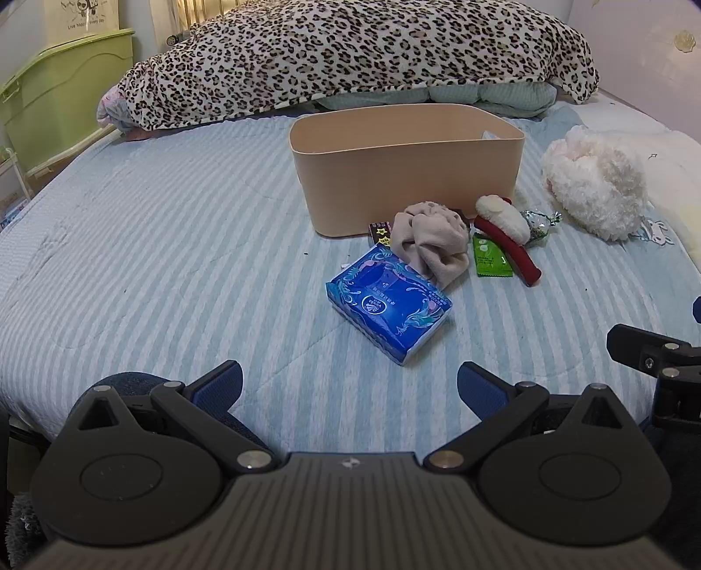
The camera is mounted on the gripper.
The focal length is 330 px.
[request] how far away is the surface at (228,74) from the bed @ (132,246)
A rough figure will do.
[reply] The distance is about 59 cm.
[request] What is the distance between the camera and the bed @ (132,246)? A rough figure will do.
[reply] It's 42 cm away.
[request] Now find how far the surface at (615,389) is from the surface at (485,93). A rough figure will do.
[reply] Estimated: 81 cm.
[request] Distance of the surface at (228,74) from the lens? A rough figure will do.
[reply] Roughly 71 cm from the viewpoint.
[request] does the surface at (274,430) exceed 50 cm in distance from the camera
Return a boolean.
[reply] False
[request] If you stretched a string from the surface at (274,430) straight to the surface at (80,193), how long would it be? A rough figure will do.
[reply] Roughly 81 cm.
